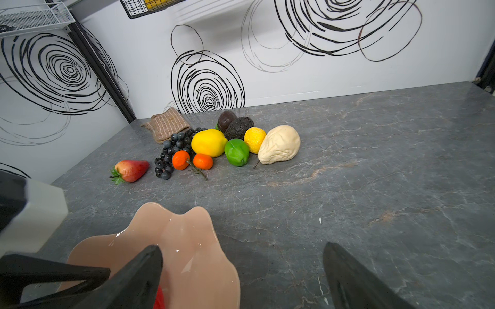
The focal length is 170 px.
Comparing the beige fruit at (x=279, y=148) and the lemon at (x=208, y=142), the object at the greater distance from the gripper's fingertips is the lemon.
Between the green lime at (x=236, y=147) and the bowl at (x=200, y=277), the one farther from the gripper's fingertips is the green lime.
